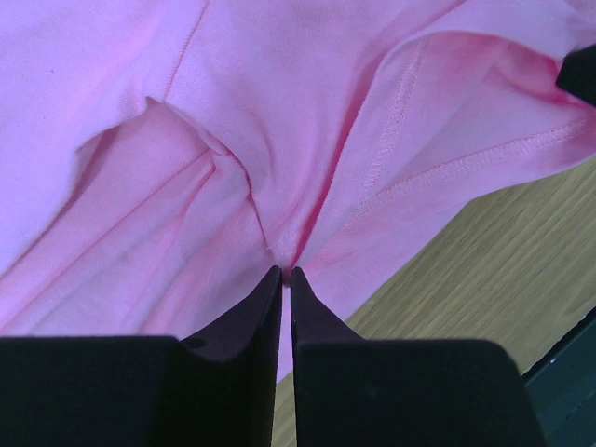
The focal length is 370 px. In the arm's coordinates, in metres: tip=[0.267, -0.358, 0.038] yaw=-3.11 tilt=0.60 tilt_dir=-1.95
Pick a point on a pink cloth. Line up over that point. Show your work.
Pink cloth: at (279, 113)
Where the gripper would land: (279, 263)
Gap right in the picture ~ 0.001 m
Gap up in the picture ~ 0.063 m
Picture right, in the arm's axes = (cos(yaw), sin(yaw)) = (cos(-3.11), sin(-3.11)) = (-1.000, -0.032)
Picture up, in the arm's axes = (-sin(yaw), cos(yaw)) = (0.032, -1.000)
Move = gap right * picture right + gap up * picture up = 0.001 * (-1.000, -0.032) + 0.063 * (0.032, -1.000) = (0.001, -0.063) m
Goal = tip + move = (0.267, -0.358) + (0.001, -0.063) = (0.268, -0.421) m
Length of the move = sqrt(0.001**2 + (-0.063)**2) = 0.063 m
Lined up already (within 0.02 m)? 0.063 >= 0.02, so no
